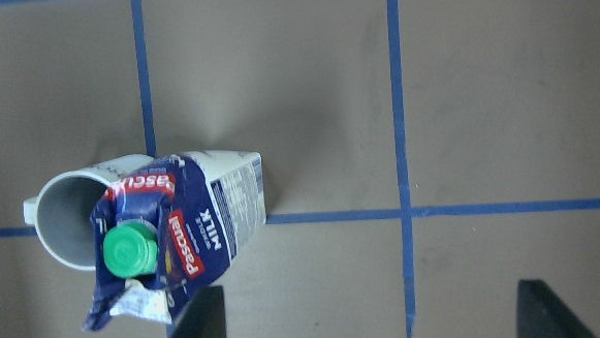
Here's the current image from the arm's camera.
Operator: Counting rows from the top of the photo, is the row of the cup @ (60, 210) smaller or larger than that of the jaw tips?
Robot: Smaller
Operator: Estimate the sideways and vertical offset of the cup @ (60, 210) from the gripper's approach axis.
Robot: Left: 0.248 meters and down: 0.048 meters
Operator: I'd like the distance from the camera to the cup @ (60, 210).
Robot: 0.415 meters
